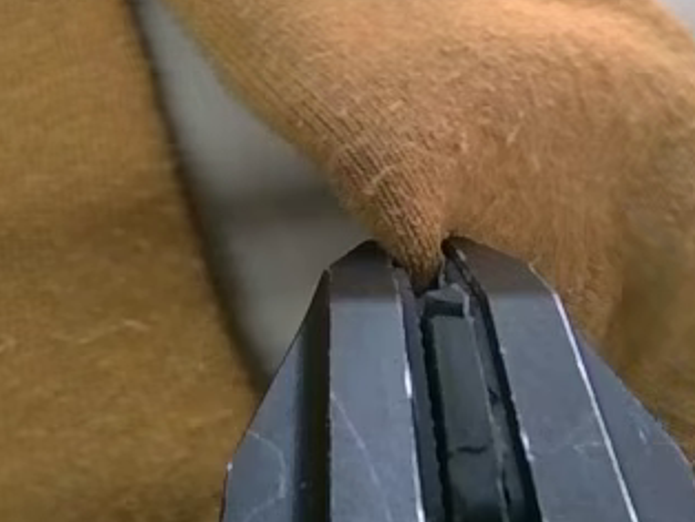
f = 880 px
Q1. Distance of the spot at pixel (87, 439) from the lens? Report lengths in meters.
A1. Close to 0.104m.

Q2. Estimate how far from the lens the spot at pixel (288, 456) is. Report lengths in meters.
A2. The camera is 0.065m from the spot at pixel (288, 456).

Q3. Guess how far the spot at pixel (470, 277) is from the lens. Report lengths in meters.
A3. About 0.085m.

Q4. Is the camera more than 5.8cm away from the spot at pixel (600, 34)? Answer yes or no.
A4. Yes

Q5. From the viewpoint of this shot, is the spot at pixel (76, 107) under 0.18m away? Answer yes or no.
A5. Yes

